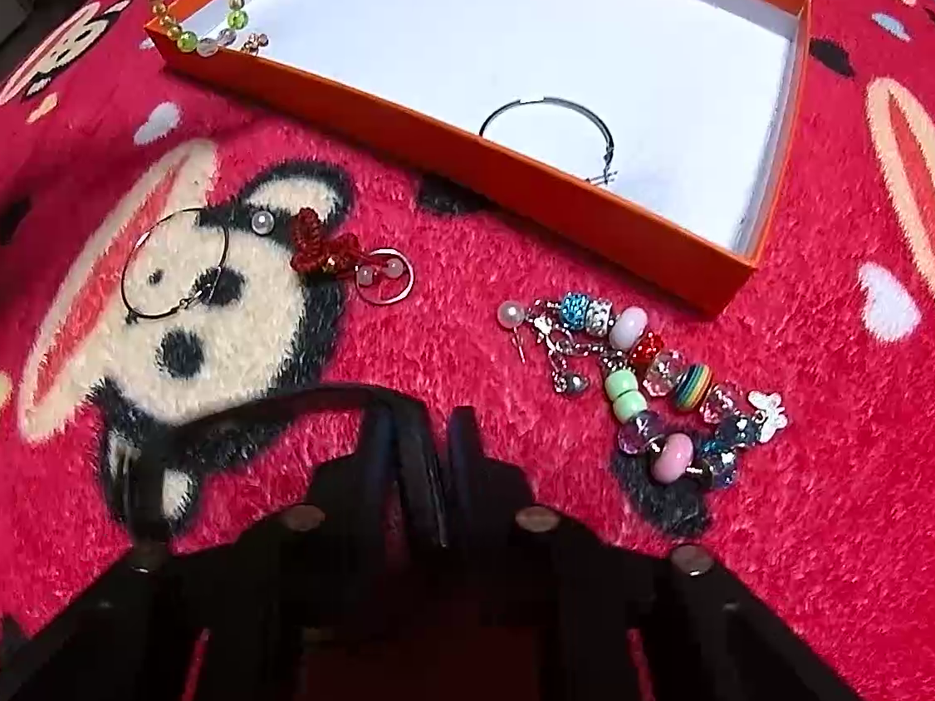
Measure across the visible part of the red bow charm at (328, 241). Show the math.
Actual span ≈ 2.1 cm
Endpoints: (292, 241), (358, 241)
Span in the image = 358 - 292 = 66 px
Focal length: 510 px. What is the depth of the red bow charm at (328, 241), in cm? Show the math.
Distance from the camera = focal length * actual span / span in the image = 510 * 2.1 / 66 = 16.2 cm
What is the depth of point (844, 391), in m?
0.112
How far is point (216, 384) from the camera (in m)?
0.145
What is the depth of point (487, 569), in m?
0.073
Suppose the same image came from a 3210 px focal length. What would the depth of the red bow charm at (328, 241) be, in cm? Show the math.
Distance from the camera = focal length * actual span / span in the image = 3210 * 2.1 / 66 = 102.1 cm
